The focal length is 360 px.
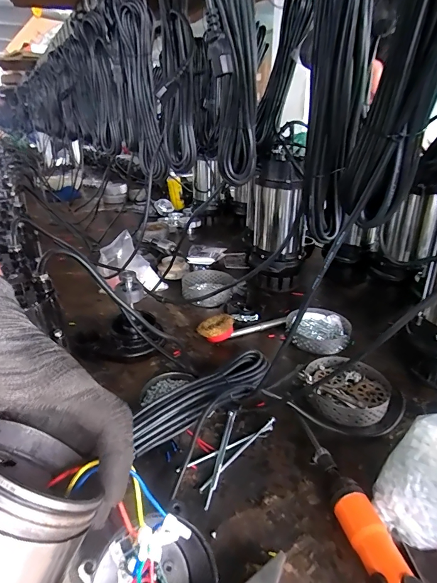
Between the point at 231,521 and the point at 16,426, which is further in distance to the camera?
the point at 231,521

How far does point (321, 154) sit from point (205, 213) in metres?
1.122

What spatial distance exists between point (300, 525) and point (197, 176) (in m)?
1.271

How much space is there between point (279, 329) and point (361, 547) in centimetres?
45.5

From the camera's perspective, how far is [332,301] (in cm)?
91.4

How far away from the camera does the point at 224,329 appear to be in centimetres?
72.3

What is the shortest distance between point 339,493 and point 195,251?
85.4cm

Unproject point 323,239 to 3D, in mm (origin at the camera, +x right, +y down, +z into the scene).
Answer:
(129, -64, 443)

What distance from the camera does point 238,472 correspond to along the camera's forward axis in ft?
1.571

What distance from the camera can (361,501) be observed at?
0.403m

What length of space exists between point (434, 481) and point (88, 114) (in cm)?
141.1

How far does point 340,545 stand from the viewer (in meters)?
0.396

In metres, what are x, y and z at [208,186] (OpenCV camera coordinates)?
(-0.042, -0.427, 1.452)

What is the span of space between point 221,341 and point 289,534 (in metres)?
0.385

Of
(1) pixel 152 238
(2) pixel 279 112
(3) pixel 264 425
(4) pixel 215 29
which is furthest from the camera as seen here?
(1) pixel 152 238

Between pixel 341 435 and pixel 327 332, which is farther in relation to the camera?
pixel 327 332

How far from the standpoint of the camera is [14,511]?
0.560 feet

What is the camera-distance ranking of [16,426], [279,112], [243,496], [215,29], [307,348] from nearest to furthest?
[16,426] → [215,29] → [243,496] → [307,348] → [279,112]

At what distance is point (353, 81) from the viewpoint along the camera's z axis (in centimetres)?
36.5

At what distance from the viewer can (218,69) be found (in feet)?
1.355

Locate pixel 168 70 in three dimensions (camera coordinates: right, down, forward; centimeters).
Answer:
(-9.2, -40.6, 65.7)

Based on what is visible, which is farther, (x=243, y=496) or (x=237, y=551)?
(x=243, y=496)

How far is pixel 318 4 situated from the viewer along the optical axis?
1.081ft
